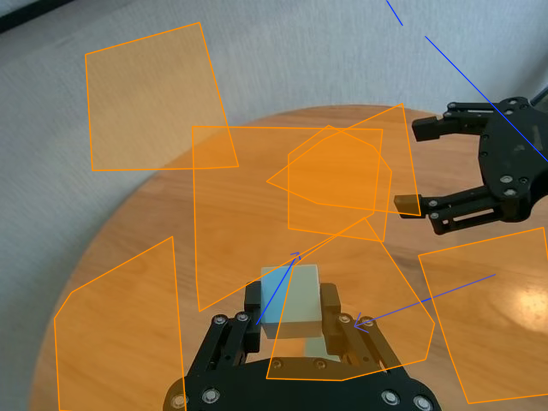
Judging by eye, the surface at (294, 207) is 16.0 inches from the camera.
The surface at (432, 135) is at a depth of 10.7 inches.
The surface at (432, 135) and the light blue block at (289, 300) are 7.7 inches apart.
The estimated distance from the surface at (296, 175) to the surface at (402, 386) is 13.8 inches.
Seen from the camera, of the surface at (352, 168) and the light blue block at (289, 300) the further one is the surface at (352, 168).
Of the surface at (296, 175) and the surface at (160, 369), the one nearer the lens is the surface at (160, 369).
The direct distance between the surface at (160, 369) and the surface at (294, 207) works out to 8.8 inches.
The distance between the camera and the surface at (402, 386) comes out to 4.0 inches.
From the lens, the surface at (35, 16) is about 12.9 inches away.
